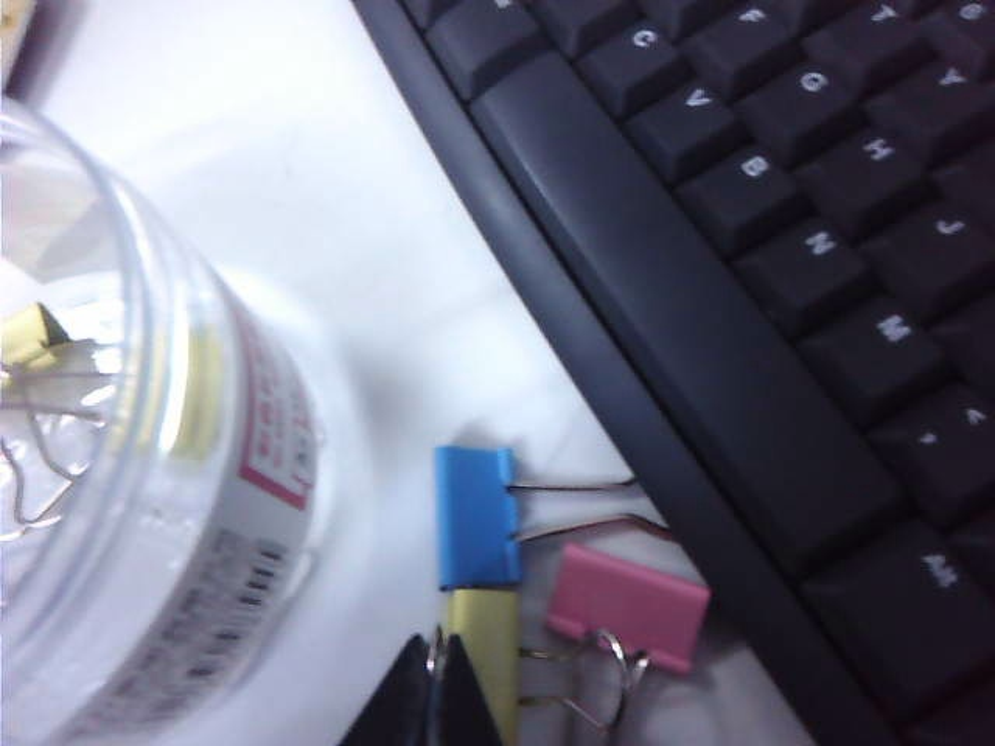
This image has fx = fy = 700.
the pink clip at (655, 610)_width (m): 0.013
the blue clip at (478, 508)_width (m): 0.015
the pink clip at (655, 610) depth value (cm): 12.1
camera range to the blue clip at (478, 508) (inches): 5.1
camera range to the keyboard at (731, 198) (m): 0.132
